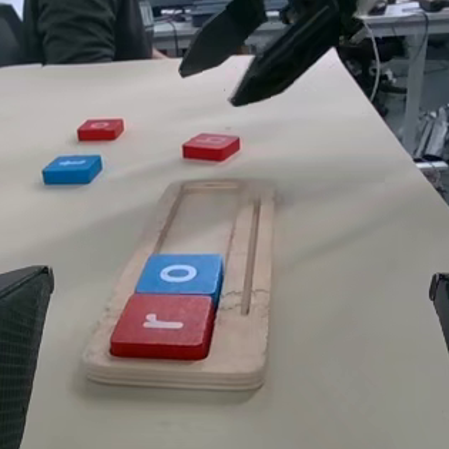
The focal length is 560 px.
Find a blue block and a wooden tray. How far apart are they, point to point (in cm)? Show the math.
Blue block: pixel (67, 168), depth ≈ 34.2 cm
Wooden tray: pixel (207, 215), depth ≈ 27.7 cm
Offset in the image plane ≈ 9.1 cm
Depth offset = 34.2 − 27.7 = 6.5 cm
Straight-line distance = √(offset in the image plane² + depth offset²) = √(9.1² + 6.5²) = 11.2 cm
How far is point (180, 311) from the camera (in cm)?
18.9
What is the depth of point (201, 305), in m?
0.191
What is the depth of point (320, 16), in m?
0.289
